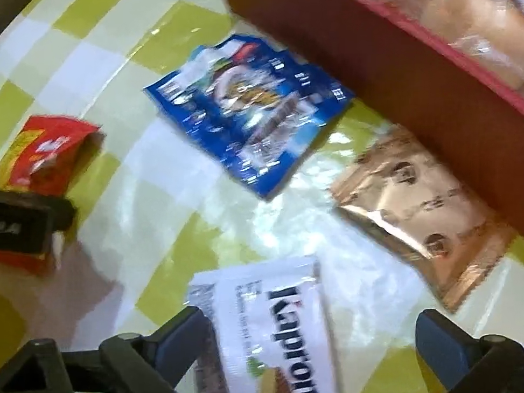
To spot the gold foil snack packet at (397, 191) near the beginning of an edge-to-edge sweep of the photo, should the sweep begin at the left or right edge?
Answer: right
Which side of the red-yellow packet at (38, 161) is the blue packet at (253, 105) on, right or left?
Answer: right
